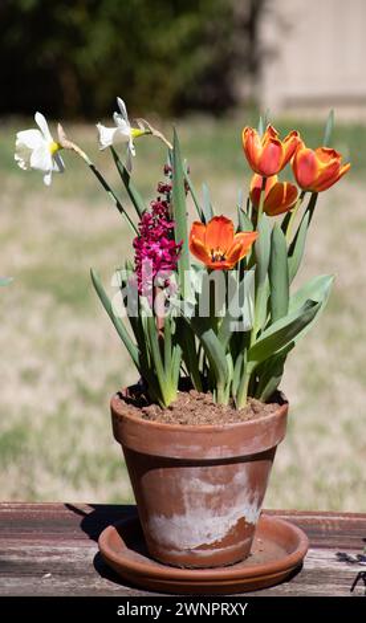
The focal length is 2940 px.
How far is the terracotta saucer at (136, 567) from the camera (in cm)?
318.5
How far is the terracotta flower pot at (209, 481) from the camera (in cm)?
318.0
